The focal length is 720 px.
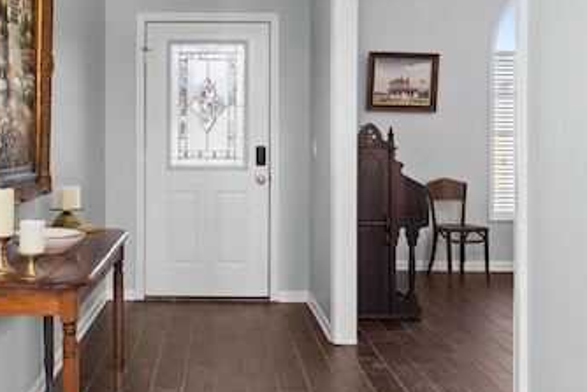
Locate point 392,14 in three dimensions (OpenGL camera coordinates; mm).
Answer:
(869, 1607, -6425)

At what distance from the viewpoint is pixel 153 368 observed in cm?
374

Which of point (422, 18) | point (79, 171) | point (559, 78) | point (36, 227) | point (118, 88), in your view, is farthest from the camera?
point (422, 18)

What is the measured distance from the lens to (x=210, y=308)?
5080 millimetres

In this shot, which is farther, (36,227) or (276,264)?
(276,264)

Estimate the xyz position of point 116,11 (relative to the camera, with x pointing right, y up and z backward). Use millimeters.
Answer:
(-1296, 1357, -5105)

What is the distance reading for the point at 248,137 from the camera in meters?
5.27

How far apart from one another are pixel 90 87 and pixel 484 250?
152 inches

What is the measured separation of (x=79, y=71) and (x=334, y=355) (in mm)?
2208

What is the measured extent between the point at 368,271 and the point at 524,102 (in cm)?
322

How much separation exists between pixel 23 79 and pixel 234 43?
2.63 m

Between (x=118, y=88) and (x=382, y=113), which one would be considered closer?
(x=118, y=88)

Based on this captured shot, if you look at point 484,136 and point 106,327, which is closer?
point 106,327

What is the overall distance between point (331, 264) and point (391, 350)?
589 millimetres

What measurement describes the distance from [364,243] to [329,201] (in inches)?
21.0

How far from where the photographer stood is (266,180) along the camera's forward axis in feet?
17.4

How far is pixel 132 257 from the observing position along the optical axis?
5.23 m

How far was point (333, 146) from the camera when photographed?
14.3 ft

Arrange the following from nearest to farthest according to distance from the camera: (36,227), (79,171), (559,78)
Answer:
(559,78) → (36,227) → (79,171)

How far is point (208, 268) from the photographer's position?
210 inches

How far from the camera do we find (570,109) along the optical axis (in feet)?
5.07

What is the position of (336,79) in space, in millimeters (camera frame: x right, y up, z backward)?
(248, 687, -4268)

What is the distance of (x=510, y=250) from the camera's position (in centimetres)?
680
